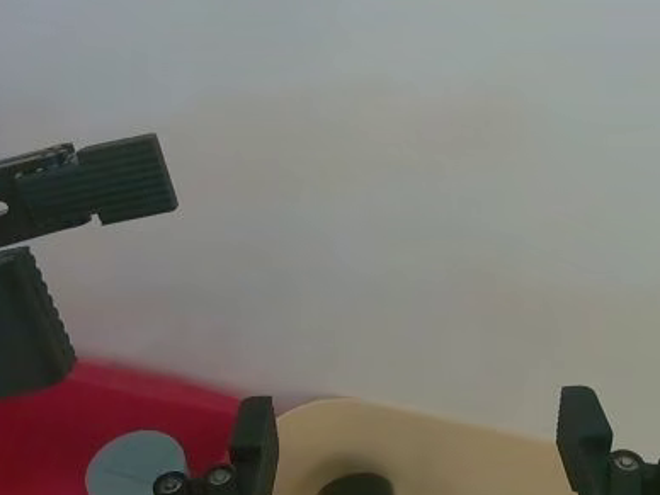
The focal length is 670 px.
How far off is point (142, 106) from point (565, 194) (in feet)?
0.670

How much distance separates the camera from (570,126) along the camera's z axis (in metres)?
0.274

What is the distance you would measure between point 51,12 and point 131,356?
0.214 metres

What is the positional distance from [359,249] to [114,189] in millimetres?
199

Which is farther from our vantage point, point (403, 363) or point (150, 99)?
point (403, 363)

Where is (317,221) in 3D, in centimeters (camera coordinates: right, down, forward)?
(-0.6, -1.2, 34.1)

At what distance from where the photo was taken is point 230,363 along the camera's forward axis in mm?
418

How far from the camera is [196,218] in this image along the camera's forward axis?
14.33 inches

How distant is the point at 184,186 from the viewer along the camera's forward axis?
354 millimetres

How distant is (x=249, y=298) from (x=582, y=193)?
0.191 metres

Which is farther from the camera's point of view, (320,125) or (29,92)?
(29,92)

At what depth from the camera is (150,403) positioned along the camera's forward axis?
1.344ft

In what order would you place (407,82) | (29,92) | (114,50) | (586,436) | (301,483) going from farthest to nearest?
(301,483) > (29,92) > (114,50) > (407,82) > (586,436)

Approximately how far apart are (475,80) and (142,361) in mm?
283

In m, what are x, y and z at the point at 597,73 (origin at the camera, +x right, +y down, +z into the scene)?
(0.106, -0.069, 0.259)

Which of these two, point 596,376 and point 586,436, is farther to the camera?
point 596,376

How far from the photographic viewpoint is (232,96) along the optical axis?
0.316 metres

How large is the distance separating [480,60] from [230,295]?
194 millimetres

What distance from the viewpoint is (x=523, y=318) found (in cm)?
33.4

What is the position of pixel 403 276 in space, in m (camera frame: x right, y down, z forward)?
(0.039, 0.015, 0.343)

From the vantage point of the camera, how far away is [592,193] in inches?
11.26

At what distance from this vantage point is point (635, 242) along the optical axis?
0.291 m

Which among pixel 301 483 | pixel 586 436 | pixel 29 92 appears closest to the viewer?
pixel 586 436
